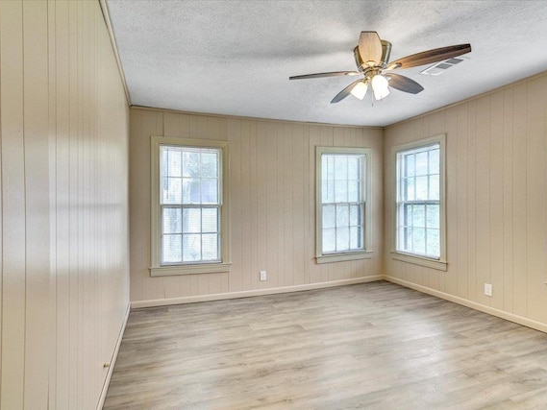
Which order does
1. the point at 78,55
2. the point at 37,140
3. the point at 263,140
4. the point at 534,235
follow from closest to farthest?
the point at 37,140 < the point at 78,55 < the point at 534,235 < the point at 263,140

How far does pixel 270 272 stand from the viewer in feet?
15.3

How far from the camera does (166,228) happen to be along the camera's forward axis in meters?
4.18

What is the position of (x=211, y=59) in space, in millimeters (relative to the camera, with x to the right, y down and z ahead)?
(-531, -1264, 2703)

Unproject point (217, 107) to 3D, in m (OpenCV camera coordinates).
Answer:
(-0.72, -1.27, 4.05)

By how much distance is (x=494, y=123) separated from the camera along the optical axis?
356cm

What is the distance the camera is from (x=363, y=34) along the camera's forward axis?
2066 mm

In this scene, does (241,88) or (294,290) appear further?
(294,290)

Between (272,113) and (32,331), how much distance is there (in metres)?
3.90

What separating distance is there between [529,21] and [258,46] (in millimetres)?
1951

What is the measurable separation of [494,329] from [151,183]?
429cm

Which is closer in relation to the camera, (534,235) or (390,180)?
(534,235)

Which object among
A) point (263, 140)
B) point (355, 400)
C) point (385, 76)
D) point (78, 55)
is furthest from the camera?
point (263, 140)

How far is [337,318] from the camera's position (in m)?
3.61

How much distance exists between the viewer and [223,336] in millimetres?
3150

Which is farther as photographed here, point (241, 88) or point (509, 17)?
point (241, 88)

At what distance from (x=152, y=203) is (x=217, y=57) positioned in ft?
7.18

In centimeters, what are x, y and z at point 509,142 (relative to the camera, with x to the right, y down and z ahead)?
(262, -69, 340)

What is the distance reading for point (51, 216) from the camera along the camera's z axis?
3.54 feet

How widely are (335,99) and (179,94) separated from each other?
179 cm

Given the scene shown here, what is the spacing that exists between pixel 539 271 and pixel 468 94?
2.10 meters

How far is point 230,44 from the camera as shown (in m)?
2.46

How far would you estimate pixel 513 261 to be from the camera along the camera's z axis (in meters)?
3.38
